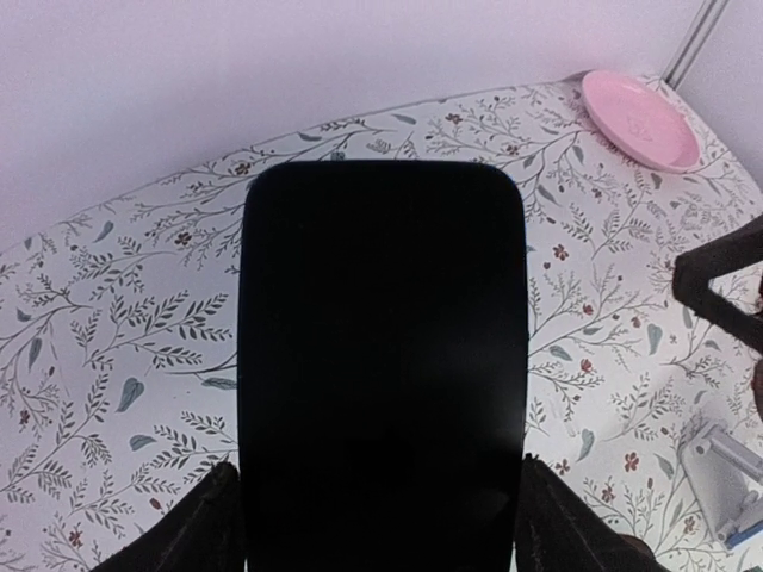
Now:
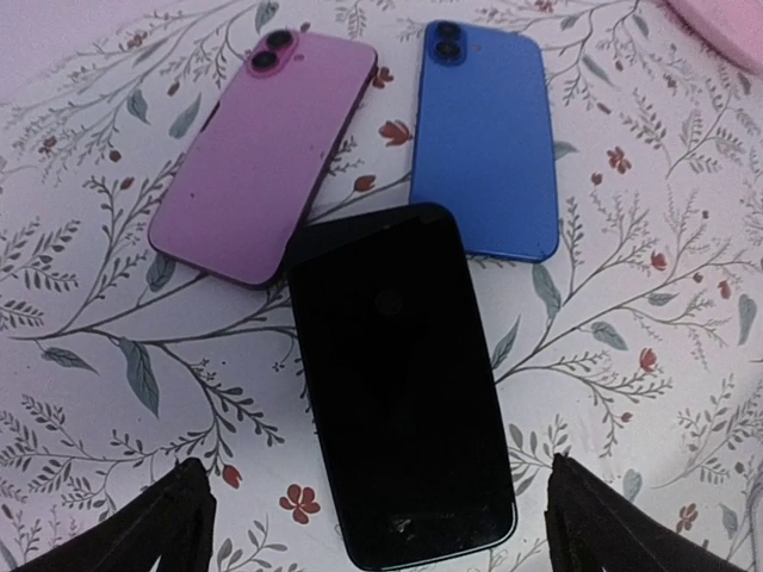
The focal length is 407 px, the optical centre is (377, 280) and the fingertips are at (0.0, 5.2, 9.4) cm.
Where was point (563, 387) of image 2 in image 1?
[536, 382]
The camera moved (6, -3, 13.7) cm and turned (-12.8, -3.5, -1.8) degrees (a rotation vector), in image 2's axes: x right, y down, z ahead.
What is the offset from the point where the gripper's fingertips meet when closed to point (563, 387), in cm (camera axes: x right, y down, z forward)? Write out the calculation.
In image 1: (536, 382)
Lens distortion: noticeable, but triangulation still works here
Without the rotation = (536, 382) rotated by (12.8, 3.5, 1.8) degrees = (558, 296)
Disparity in y = 296 - 387 = -91 px
Pixels from centre = 296 - 280 = 16 px
Depth = (focal length · move down - pixels from centre · move ahead) / disparity = (407 · (-3) - 16 · 13.7) / (-91) = (-1221 - 219.2) / (-91) = -1440.2 / (-91) = 15.8 cm
Right of the camera ≈ 7.9 cm
Down from the camera ≈ 4.6 cm
Offset = (right, down, depth) - fingertips = (7.9, 4.6, 15.8) - (0.0, 5.2, 9.4) = (7.9, -0.6, 6.4) cm
Between the fingers? no
